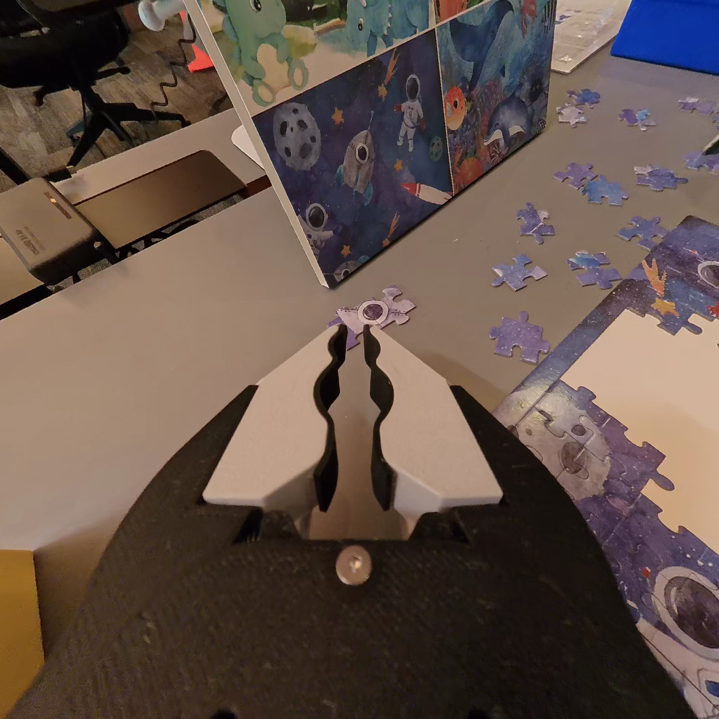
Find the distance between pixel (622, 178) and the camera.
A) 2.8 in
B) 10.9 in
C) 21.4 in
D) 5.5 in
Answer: B)
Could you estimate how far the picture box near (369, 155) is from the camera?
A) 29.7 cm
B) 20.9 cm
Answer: B)
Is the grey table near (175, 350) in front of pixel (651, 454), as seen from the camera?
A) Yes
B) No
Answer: B)
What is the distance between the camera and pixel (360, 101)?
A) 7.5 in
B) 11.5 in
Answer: A)
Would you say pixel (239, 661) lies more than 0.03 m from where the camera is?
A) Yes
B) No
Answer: A)
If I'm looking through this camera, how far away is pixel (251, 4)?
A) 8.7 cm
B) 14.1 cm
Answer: B)
